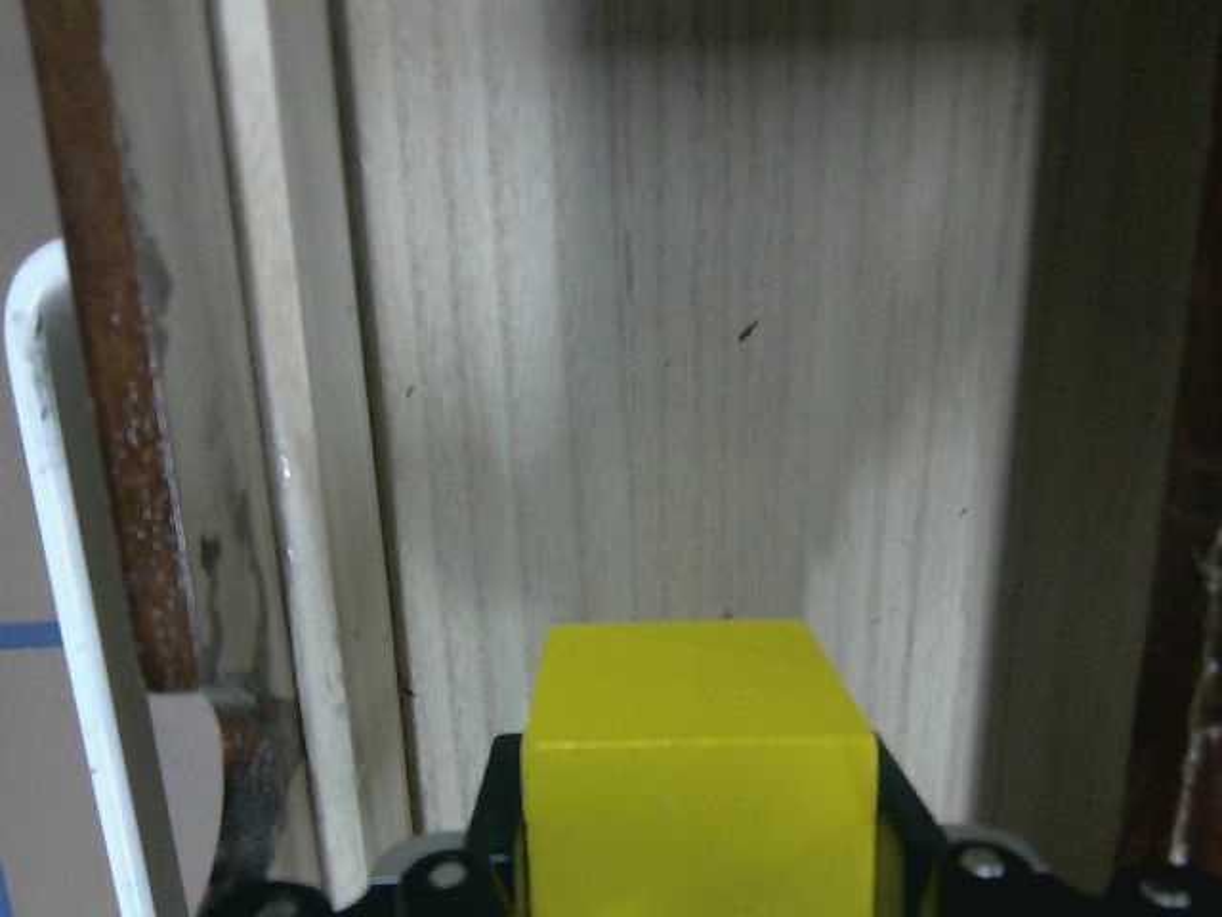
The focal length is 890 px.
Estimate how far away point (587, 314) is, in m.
0.18
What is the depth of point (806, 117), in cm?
17.8
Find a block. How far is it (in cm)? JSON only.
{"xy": [701, 755], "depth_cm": 12.4}
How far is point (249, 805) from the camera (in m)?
0.15
